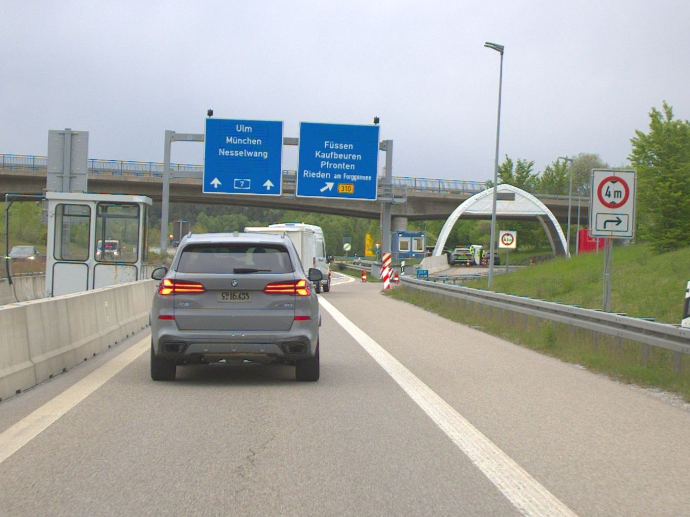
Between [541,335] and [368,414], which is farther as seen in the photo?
[541,335]

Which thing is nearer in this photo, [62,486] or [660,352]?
[62,486]

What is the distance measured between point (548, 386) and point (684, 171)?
49.9 meters

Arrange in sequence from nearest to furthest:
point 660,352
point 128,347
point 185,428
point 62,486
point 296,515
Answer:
point 296,515 < point 62,486 < point 185,428 < point 660,352 < point 128,347

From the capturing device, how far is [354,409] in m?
17.6

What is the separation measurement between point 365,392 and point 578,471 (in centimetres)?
704

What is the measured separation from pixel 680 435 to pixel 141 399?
18.8 ft

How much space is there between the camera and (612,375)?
23.0 metres

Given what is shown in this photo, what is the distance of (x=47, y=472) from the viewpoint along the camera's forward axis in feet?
40.6

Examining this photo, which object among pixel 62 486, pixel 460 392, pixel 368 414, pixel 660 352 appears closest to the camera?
pixel 62 486

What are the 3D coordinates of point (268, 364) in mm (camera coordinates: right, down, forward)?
(-877, 1215, 20822)

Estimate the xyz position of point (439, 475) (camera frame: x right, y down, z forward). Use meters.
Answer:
(0.65, 1.49, 12.56)

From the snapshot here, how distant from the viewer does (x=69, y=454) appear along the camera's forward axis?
13.5 meters

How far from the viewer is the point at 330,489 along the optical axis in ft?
38.4

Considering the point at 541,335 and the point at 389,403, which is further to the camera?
the point at 541,335

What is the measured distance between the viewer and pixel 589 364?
1010 inches

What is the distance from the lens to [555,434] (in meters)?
15.5

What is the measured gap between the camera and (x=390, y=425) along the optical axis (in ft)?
52.8

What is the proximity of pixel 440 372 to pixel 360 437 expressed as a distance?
7956 millimetres

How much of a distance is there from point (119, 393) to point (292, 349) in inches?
78.3

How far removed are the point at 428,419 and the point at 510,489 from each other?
195 inches

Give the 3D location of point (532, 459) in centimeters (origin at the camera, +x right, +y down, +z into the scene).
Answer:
(141, 150, 1364)

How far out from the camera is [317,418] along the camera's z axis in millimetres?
16694
